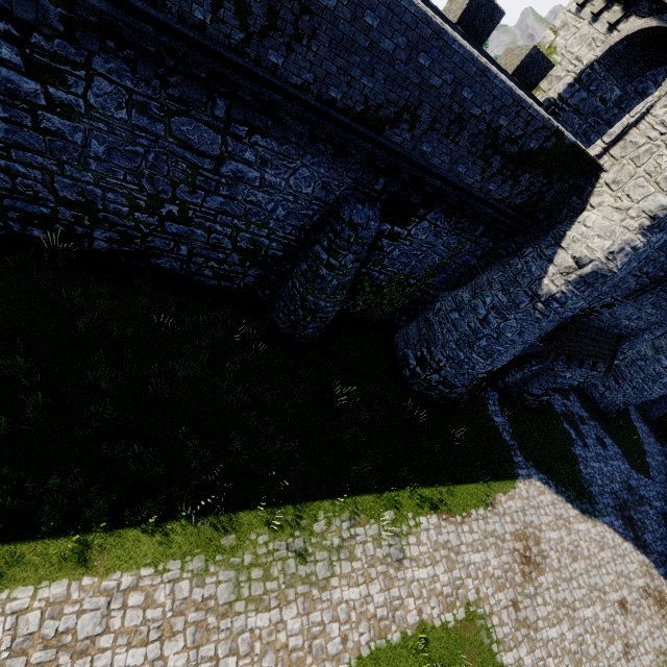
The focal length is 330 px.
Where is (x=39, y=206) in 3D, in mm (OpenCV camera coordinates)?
(-8442, -3631, 9562)

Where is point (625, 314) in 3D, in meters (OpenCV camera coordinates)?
(12.70, -0.84, 14.49)

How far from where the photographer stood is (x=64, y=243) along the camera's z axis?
10.7 meters

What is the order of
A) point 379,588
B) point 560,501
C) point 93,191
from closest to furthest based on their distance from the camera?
point 93,191 → point 379,588 → point 560,501

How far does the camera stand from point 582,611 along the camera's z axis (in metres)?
13.6

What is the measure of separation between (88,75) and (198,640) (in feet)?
42.1

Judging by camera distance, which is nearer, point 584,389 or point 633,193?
point 633,193

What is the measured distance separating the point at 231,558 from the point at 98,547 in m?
3.09

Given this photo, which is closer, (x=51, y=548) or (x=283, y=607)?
(x=51, y=548)

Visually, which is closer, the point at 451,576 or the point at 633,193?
the point at 633,193

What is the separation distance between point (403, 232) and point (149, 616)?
43.4ft

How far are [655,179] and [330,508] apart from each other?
1371 cm

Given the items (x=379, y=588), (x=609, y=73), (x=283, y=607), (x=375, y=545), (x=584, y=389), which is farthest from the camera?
(x=584, y=389)

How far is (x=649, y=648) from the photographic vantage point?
1442 centimetres

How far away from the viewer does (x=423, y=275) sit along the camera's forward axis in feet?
48.5

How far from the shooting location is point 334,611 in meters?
9.23

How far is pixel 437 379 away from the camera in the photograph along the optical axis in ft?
50.6

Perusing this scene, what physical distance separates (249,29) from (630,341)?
20.4 m

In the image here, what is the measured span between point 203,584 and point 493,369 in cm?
1288

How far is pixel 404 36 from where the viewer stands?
23.6ft

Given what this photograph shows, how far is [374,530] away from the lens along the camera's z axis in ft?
36.4

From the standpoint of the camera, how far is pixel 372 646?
9211mm

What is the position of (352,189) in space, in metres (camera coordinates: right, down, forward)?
(0.62, -4.63, 10.70)
